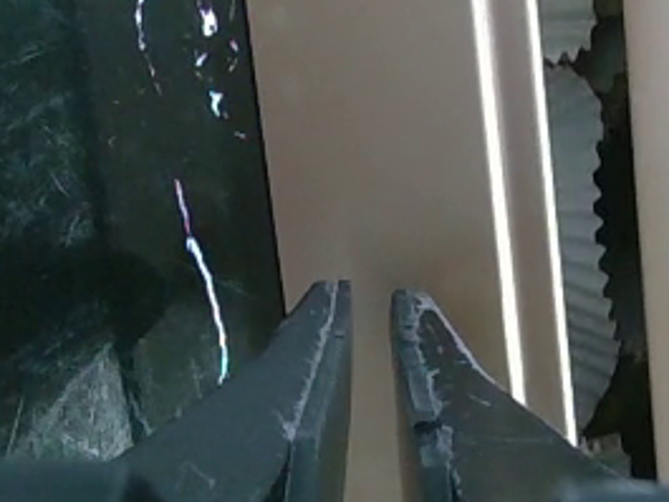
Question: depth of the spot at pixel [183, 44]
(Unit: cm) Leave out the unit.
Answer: 16.4

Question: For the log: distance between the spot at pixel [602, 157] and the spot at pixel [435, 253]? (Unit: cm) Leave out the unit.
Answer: 5.3

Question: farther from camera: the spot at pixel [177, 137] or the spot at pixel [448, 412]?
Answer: spot at pixel [177, 137]

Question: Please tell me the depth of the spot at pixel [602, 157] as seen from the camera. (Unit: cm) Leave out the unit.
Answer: 18.4

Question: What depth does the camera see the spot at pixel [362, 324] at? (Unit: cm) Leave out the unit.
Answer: 16.4

